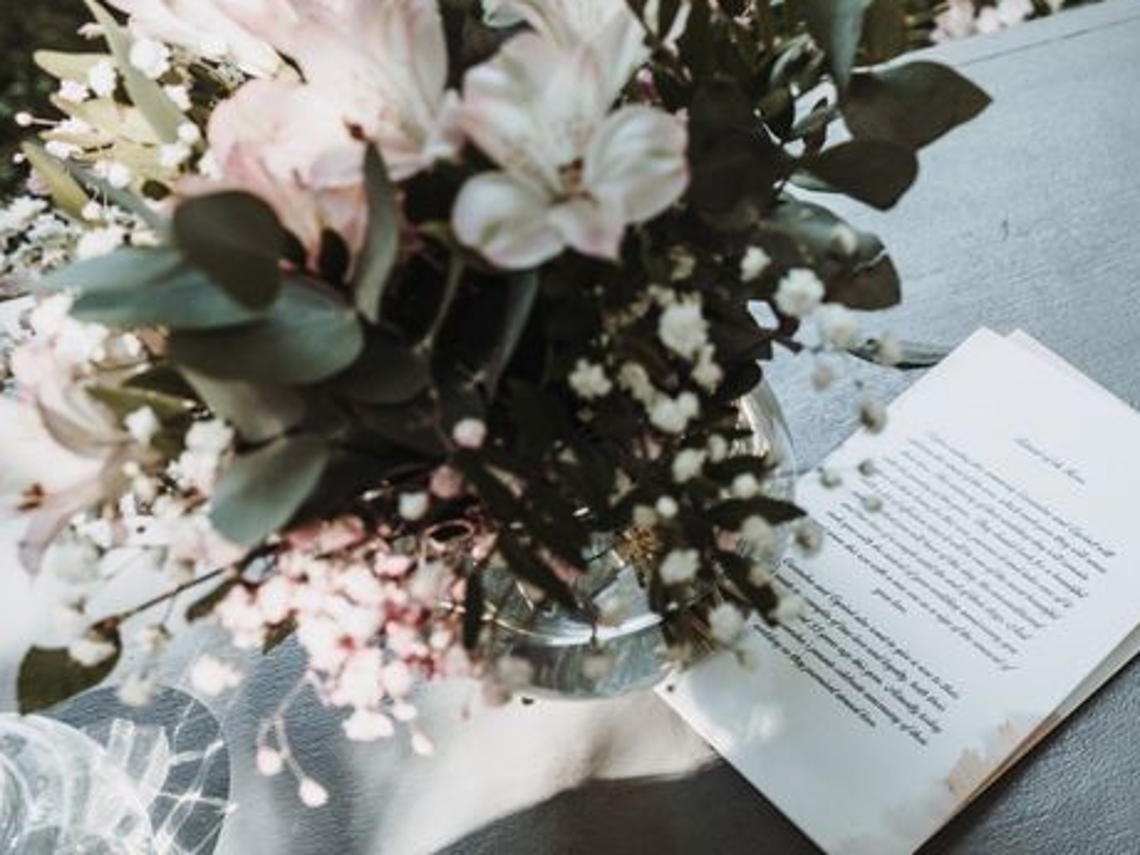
Query: I need the depth offset of pixel (x=1064, y=447) relative to the flower petal located at (x=638, y=162), please.
A) 16 cm
B) 27 cm
C) 47 cm
D) 9 cm
Result: B) 27 cm
Query: Depth to the eucalyptus leaf located at (x=278, y=340), please.
A) 28 cm
B) 58 cm
Result: B) 58 cm
Query: Depth check: which is nearer the camera, pixel (x=1019, y=491) or pixel (x=578, y=167)?
A) pixel (x=1019, y=491)
B) pixel (x=578, y=167)
Result: B) pixel (x=578, y=167)
Query: How far is the eucalyptus leaf located at (x=278, y=340) away from the green leaf located at (x=162, y=301)? A rough figure will do.
Result: 3 cm
Query: How far from the camera would you say the green leaf located at (x=162, y=301) is?
A) 32 cm
B) 102 cm
C) 57 cm
Result: C) 57 cm
Query: What depth would a depth sensor at the camera report for pixel (x=425, y=323)?
A) 62 cm
B) 39 cm
C) 99 cm
Result: A) 62 cm
